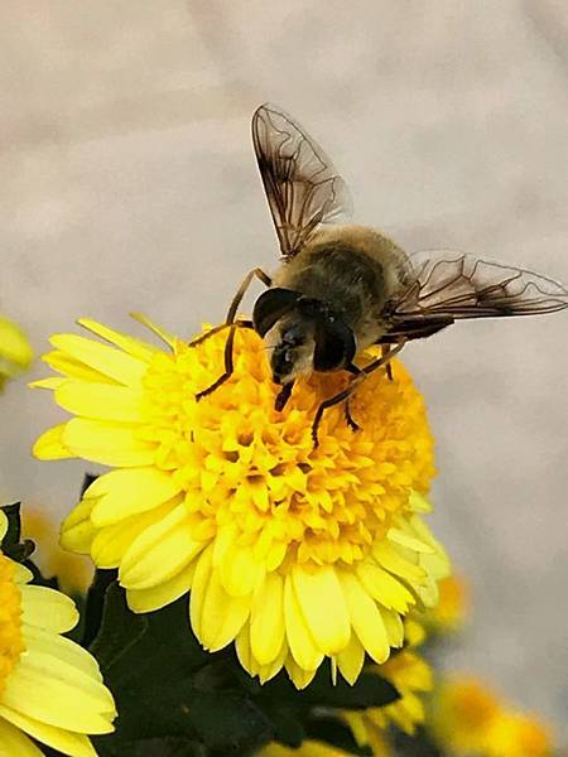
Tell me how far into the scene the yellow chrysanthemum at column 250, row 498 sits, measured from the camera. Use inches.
approx. 3.7 inches
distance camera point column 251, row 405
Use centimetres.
approx. 9.6 centimetres
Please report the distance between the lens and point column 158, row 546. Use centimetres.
approx. 9.2 centimetres
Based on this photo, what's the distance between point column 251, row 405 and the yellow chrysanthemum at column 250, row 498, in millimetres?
approx. 5 millimetres
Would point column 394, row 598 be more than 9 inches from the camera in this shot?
no
